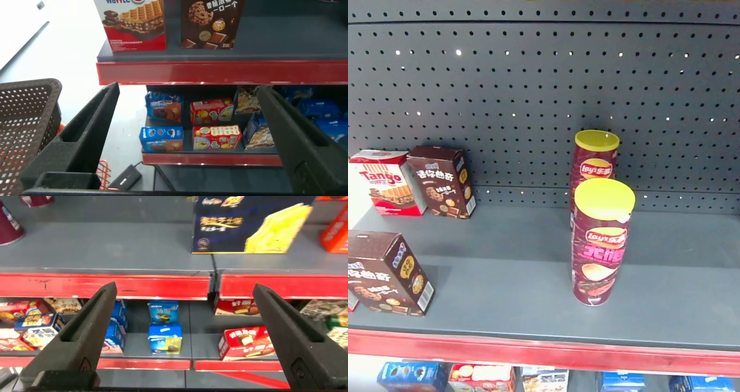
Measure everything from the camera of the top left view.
Q: Compared with pixel (x=55, y=48), is the basket at pixel (x=27, y=125) farther from the camera? Reply YES or NO.
A: NO
Q: Taking depth into account, what's the distance between pixel (x=243, y=45) and the basket at pixel (x=27, y=125)? Answer in inches. Roughly is fine.
A: 17 in
Q: What is the distance between the camera and pixel (x=243, y=45)? Answer in inches. Roughly is fine.
A: 12 in
Q: Measure pixel (x=16, y=137) to pixel (x=157, y=167), straight line. Answer in inches. Roughly is fine.
A: 26 in
Q: Using depth, how far is pixel (x=240, y=33) from pixel (x=180, y=137)? Answer in inches. Roughly is fine.
A: 13 in
Q: From the camera, how far is pixel (x=240, y=33)? Answer in inches. Roughly is fine.
A: 13 in
Q: How far does pixel (x=176, y=74) lie from the point of view of this shot? Answer in inches. Roughly is fine.
A: 11 in
